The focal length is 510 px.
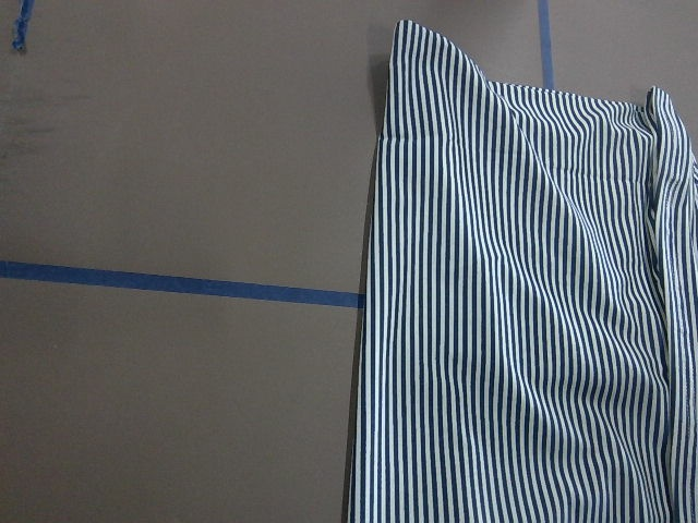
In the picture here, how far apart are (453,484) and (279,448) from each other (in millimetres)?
113

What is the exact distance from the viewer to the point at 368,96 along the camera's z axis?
0.38m

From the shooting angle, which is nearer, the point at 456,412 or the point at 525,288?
the point at 456,412

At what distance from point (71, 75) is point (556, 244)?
0.36 meters

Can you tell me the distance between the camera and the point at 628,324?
0.38 metres

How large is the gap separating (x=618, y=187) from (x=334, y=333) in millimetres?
262

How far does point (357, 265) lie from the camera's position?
348 mm

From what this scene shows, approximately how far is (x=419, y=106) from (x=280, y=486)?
28.0 cm

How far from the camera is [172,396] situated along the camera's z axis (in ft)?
0.99

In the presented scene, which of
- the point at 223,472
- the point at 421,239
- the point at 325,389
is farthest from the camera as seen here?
the point at 421,239

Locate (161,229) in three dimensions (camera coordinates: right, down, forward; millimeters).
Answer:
(-120, -23, 324)

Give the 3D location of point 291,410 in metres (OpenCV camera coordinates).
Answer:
(-0.036, 0.091, 0.315)

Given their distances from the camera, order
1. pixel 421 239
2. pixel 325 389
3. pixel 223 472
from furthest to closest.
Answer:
1. pixel 421 239
2. pixel 325 389
3. pixel 223 472

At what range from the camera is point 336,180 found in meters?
0.36

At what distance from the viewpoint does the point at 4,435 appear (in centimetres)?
27.8

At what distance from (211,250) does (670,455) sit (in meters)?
0.35

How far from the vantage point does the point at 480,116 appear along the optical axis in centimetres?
39.0

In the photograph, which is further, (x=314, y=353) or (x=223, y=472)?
(x=314, y=353)

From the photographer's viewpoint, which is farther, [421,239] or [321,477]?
[421,239]

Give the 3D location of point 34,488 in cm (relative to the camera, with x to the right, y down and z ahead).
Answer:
(-17.2, 12.3, 27.6)

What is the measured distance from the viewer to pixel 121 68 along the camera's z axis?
0.34 meters

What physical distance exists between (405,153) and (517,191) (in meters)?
0.09

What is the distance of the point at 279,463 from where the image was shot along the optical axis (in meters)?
0.31
